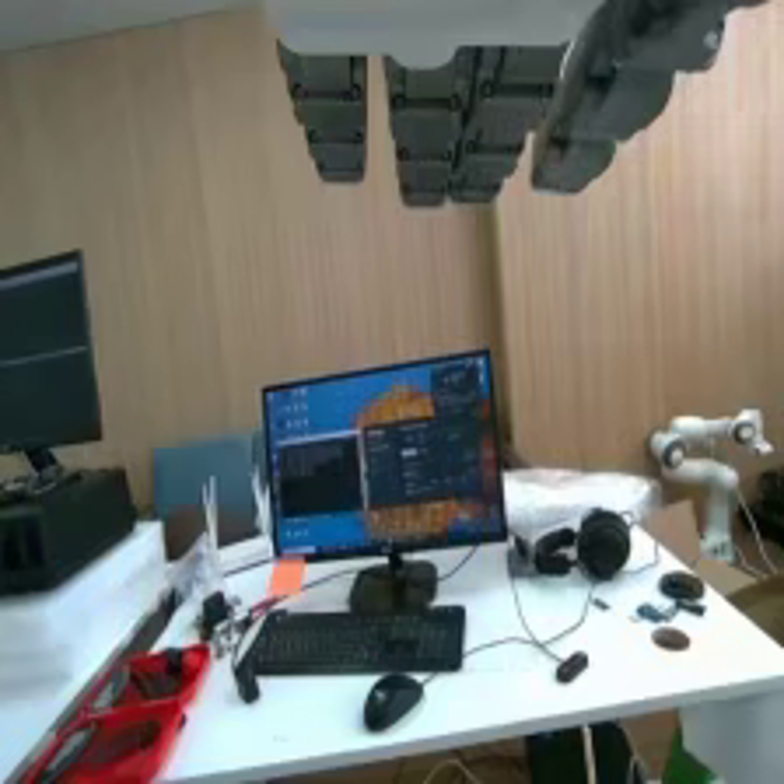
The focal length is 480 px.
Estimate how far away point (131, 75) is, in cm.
271.9
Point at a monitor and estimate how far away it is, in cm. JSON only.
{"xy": [47, 372], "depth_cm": 108.4}
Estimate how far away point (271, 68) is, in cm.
267.3
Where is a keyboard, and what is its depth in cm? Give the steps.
Pixel: (432, 642)
Opposite edges: (253, 647), (463, 638)
Apparent span = sqrt((463 - 253)^2 + (647 - 638)^2) = 210 px
Physical span ≈ 43.0 cm
Depth = focal length * physical span / apparent span = 480 * 43.0 / 210 = 98.3 cm
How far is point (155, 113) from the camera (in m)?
2.73
